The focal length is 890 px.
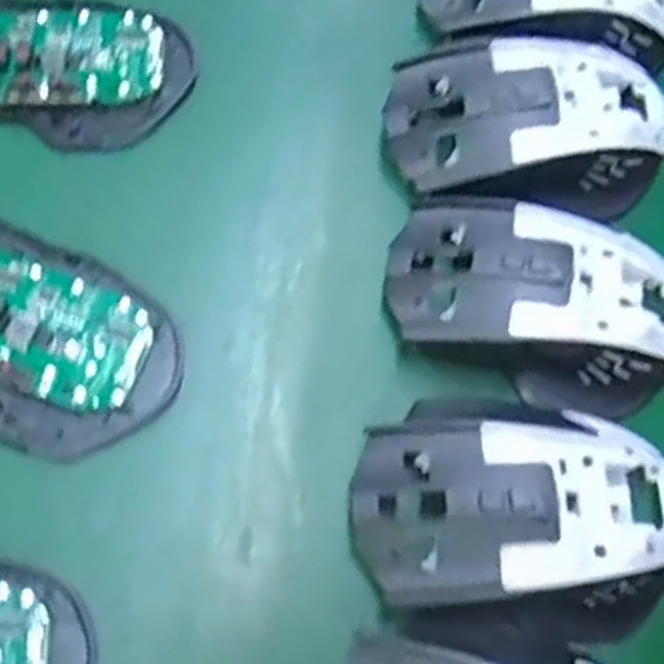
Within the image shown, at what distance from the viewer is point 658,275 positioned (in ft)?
1.131

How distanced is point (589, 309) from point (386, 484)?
0.308 ft

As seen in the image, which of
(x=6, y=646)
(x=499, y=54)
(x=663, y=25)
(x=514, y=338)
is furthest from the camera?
(x=663, y=25)

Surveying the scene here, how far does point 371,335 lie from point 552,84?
117mm

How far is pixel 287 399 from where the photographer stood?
33.0 cm

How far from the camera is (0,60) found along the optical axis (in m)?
0.356

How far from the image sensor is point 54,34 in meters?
0.368

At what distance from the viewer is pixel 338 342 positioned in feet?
1.113

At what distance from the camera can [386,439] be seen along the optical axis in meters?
0.307

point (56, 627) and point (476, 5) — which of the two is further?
point (476, 5)

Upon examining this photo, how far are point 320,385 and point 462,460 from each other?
64mm

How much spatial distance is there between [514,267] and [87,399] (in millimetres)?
157

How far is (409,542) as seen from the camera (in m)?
0.292

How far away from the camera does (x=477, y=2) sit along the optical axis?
376 millimetres

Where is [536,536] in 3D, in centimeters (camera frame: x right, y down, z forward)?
(6.3, 6.3, 28.3)

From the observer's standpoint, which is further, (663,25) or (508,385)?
(663,25)

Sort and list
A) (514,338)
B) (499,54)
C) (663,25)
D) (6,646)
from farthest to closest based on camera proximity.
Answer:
(663,25) → (499,54) → (514,338) → (6,646)

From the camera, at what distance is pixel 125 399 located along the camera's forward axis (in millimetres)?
314

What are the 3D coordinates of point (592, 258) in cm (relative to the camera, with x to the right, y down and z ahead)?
(9.2, -2.6, 32.3)

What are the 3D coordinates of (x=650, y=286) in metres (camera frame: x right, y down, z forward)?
(0.121, -0.018, 0.346)

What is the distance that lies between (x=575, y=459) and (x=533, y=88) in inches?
5.46

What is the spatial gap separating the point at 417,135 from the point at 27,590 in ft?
0.715

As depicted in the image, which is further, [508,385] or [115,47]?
[115,47]
